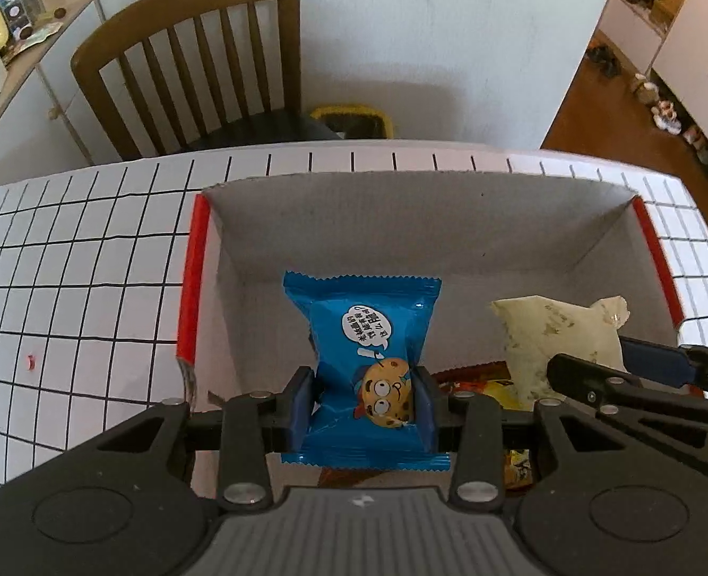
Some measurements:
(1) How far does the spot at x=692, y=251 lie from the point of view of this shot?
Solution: About 33 cm.
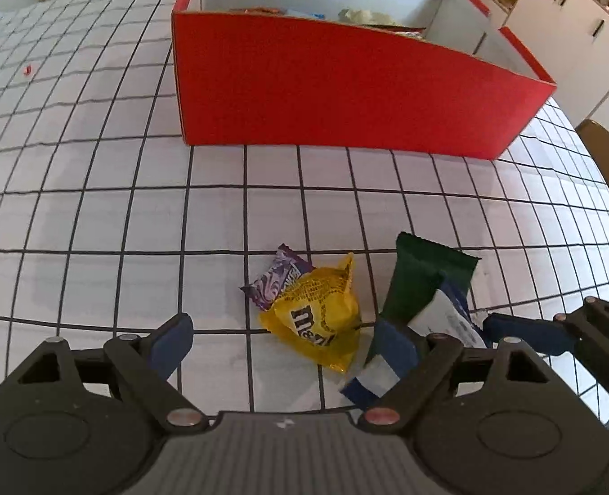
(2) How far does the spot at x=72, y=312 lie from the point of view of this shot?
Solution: About 16 cm.
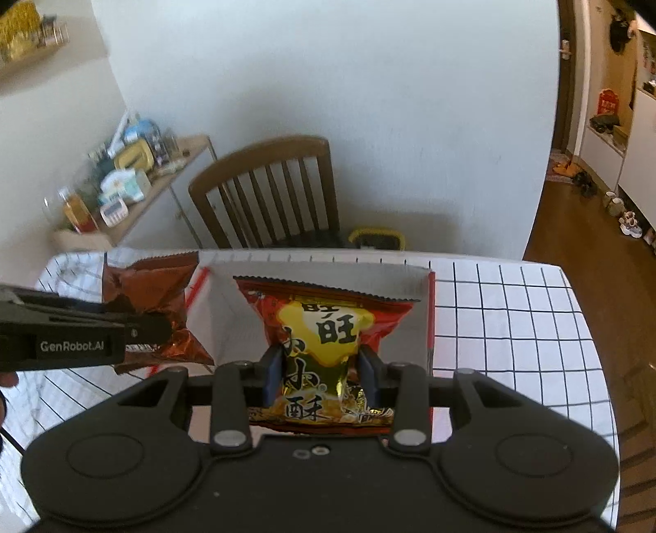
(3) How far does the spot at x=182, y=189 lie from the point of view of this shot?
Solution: About 92 cm.
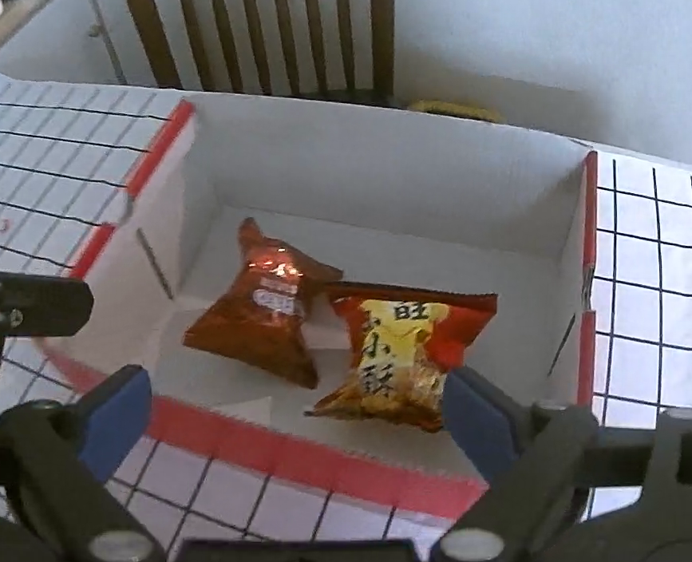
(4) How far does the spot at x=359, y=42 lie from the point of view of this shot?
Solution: About 104 cm.
